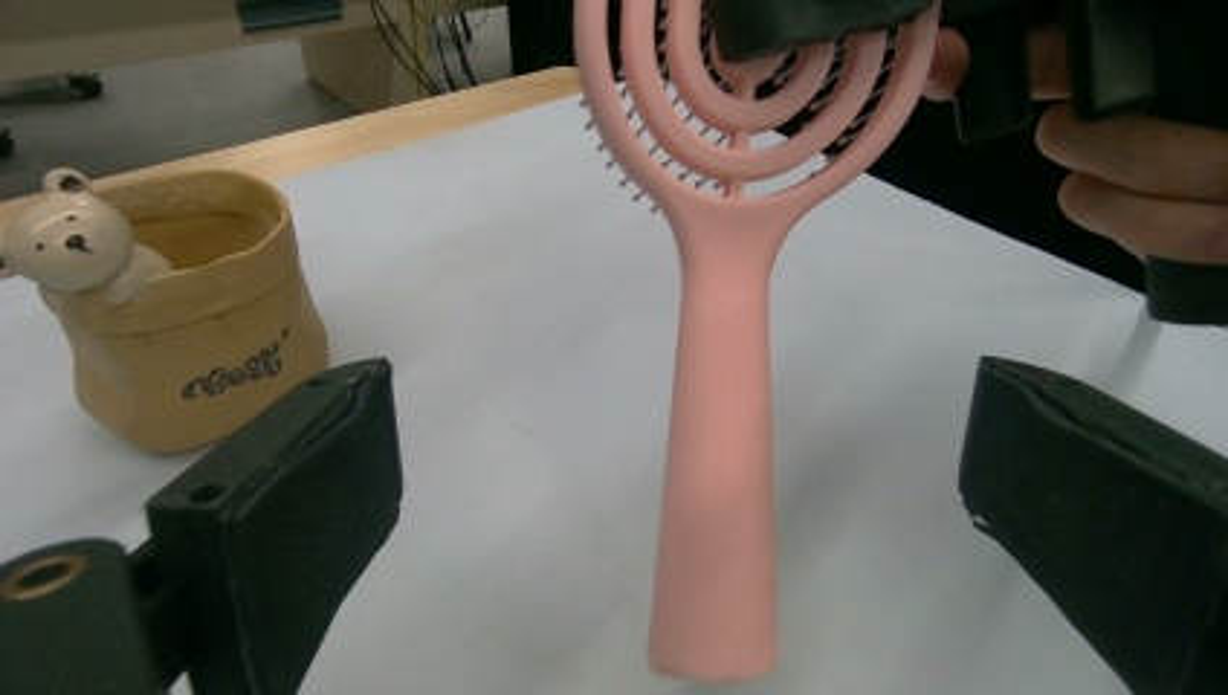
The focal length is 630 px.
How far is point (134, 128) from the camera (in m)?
1.59
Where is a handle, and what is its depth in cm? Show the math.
Pixel: (713, 600)
Edge pixels: (670, 454), (768, 454)
Apparent size = 768 - 670 = 98 px
True size ≈ 2.2 cm
Depth = focal length · true size / apparent size = 630 · 2.2 / 98 = 14.1 cm
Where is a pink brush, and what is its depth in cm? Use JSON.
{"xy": [734, 186], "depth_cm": 13.4}
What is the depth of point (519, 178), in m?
0.42
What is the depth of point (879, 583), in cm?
23.1
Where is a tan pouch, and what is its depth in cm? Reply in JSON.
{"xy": [189, 354], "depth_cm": 20.9}
